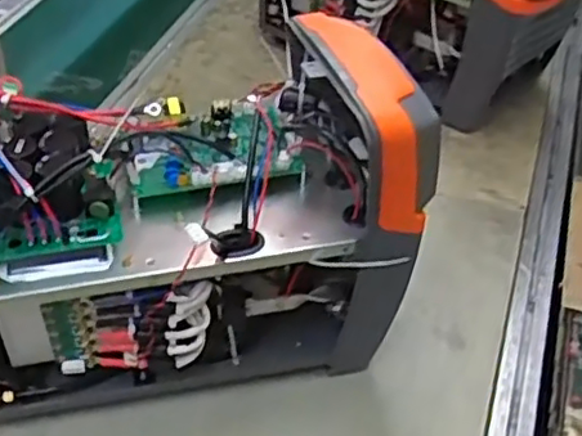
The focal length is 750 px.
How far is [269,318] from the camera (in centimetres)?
78.1

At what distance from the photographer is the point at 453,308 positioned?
2.962ft

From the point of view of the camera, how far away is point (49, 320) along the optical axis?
2.224 ft

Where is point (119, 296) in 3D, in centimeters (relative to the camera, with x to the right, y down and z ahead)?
(-15.5, 7.1, 66.1)

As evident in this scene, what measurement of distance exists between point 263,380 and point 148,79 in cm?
61.9

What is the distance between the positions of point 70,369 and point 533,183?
69.3 cm

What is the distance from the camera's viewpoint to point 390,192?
66.4 centimetres

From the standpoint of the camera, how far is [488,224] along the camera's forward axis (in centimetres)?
102.2

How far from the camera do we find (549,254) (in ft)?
3.26

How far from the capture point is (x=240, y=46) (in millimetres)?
1339

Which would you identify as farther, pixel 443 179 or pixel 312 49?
pixel 443 179

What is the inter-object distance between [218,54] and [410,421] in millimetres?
778

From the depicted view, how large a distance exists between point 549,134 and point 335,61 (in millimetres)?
625

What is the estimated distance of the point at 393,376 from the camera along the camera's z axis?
81.5cm

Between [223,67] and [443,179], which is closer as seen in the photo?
[443,179]

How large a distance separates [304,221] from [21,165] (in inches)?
10.40

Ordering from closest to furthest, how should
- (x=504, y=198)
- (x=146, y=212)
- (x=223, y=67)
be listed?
(x=146, y=212)
(x=504, y=198)
(x=223, y=67)

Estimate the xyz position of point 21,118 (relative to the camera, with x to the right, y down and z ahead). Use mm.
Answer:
(-251, -93, 666)

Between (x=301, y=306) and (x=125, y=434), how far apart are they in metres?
0.23

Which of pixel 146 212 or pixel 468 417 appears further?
pixel 468 417

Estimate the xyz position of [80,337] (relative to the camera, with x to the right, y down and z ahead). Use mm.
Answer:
(-204, 117, 703)

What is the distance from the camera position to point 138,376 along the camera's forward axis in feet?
2.49

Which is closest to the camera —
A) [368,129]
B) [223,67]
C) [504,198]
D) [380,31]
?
[368,129]
